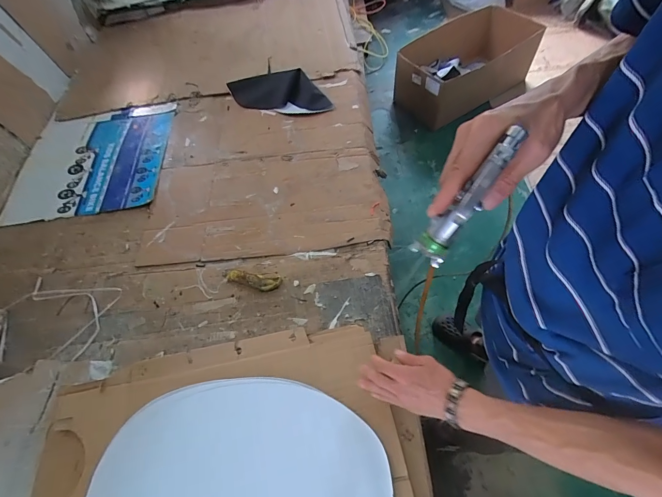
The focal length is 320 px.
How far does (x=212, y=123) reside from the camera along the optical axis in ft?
3.736

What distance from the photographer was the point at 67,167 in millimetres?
1087

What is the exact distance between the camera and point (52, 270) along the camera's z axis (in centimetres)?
88.0

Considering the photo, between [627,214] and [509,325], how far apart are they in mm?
228

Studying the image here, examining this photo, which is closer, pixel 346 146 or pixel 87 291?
pixel 87 291

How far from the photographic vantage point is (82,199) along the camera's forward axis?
39.56 inches

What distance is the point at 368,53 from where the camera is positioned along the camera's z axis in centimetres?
241.8

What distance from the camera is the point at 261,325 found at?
72.1 centimetres

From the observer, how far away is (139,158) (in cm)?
107.7

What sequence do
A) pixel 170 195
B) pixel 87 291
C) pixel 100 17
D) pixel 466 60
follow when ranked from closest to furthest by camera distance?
pixel 87 291 → pixel 170 195 → pixel 100 17 → pixel 466 60

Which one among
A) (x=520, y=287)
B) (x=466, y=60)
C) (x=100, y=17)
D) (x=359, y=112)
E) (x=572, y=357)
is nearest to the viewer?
(x=572, y=357)

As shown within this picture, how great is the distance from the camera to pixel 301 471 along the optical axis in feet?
1.778

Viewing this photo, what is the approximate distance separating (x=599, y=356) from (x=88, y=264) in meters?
1.101

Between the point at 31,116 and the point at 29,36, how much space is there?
1.077ft

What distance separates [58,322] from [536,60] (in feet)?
9.548

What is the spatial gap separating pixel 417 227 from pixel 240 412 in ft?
4.480

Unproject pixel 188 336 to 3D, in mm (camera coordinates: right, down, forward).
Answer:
(-322, 198, 723)

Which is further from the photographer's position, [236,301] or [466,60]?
[466,60]

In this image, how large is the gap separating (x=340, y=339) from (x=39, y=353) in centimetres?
68.8

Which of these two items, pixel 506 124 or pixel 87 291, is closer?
pixel 506 124

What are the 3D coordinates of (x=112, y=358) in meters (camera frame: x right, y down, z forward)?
(-0.479, 0.240, 0.704)

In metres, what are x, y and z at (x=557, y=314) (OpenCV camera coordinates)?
(0.267, 0.078, 0.380)

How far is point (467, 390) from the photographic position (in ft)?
1.475
